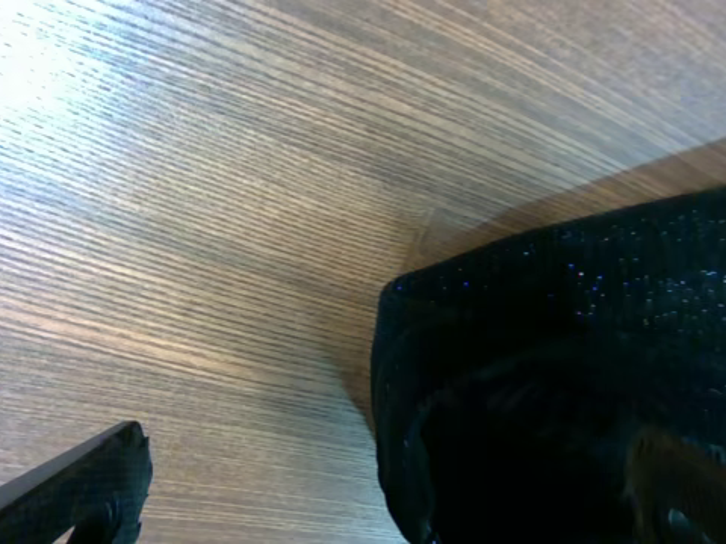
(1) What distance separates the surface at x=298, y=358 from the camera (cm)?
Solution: Close to 20.9 centimeters.
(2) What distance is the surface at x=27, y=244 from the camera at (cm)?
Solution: About 17.4 centimeters.
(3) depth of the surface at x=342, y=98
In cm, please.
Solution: Estimated at 18.1 centimeters.
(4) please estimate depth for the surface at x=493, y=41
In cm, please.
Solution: Looks like 18.6 centimeters.
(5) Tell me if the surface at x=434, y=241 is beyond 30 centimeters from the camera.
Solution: No.
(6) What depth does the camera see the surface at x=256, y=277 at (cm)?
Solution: Its depth is about 19.5 centimeters.
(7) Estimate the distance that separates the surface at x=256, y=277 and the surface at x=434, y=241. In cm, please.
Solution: It comes to 7.4 centimeters.
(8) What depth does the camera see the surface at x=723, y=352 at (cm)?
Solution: Depth: 20.9 centimeters.
